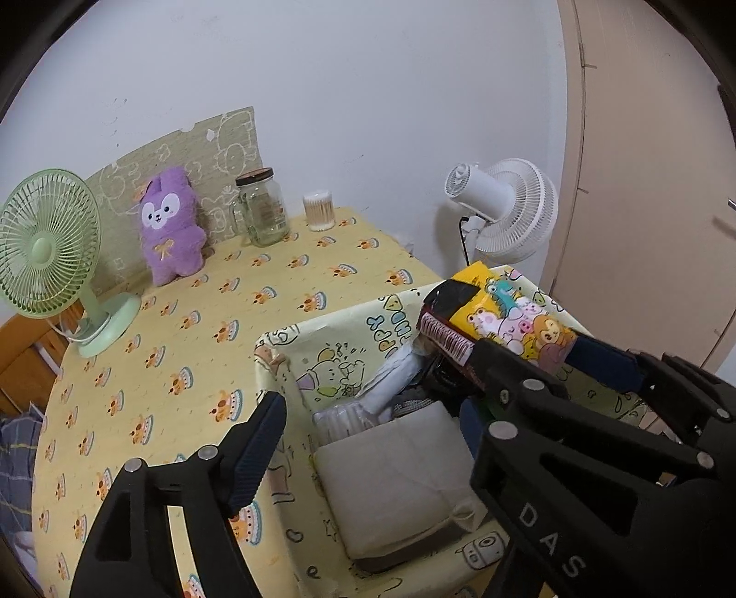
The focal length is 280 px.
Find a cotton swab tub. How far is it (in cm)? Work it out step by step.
Location: (319, 212)
Endpoints: (305, 214), (334, 208)
Size in pixels = √((334 − 305)² + (214 − 208)²) = 30 px
Physical size ≈ 5.5 cm
Depth = focal length × physical size ÷ size in pixels = 280 × 5.5 ÷ 30 = 51.3 cm
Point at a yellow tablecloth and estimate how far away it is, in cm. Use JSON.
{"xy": [184, 359], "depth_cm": 29.1}
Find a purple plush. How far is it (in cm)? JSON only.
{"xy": [170, 226], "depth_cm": 39.8}
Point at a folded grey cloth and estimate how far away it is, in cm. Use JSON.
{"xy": [391, 479], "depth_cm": 12.9}
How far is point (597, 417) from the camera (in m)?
0.05
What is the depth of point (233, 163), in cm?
46.9
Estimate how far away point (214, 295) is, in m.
0.39
